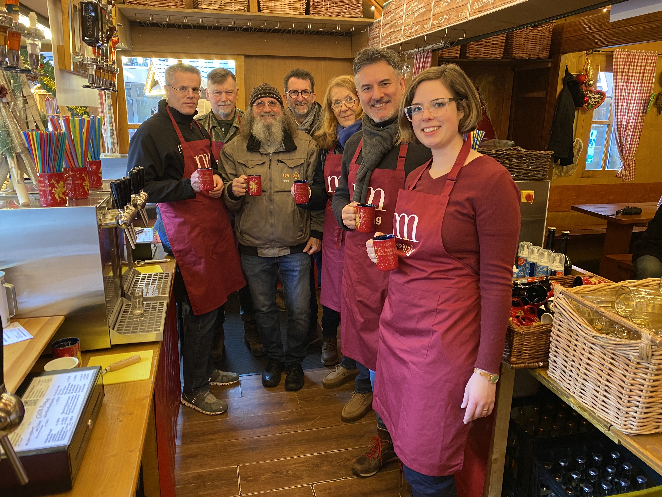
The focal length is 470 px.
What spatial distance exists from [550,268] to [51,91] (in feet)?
13.2

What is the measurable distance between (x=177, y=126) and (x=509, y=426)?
212cm

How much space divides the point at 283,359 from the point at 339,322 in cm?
54

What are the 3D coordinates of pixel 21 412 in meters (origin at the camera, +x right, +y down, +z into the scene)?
(-0.45, 0.24, 0.67)

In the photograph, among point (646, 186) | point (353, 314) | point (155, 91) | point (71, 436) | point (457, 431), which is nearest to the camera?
point (71, 436)

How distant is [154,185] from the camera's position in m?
2.29

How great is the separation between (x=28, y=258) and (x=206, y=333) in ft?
4.06

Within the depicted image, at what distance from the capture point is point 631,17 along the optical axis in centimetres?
259

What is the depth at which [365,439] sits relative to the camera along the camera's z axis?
8.50 ft

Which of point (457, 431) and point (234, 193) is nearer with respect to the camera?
point (457, 431)

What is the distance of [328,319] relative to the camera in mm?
3330

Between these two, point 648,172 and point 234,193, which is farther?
point 648,172

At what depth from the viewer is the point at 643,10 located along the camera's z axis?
2.23 meters

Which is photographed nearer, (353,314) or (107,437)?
(107,437)

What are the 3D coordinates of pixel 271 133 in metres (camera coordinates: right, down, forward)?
(-0.34, -0.66, 2.68)

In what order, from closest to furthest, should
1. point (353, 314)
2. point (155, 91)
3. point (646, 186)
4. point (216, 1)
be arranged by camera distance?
point (353, 314) → point (216, 1) → point (155, 91) → point (646, 186)

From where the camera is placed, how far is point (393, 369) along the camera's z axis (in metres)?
1.67

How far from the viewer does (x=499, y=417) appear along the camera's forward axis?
1729 mm

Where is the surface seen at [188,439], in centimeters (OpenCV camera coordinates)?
(-78, 105, 255)

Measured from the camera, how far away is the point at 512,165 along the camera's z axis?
104 inches

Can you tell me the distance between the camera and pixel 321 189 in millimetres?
2760

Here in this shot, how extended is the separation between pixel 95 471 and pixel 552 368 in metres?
1.35

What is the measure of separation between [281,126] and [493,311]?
1.79 meters
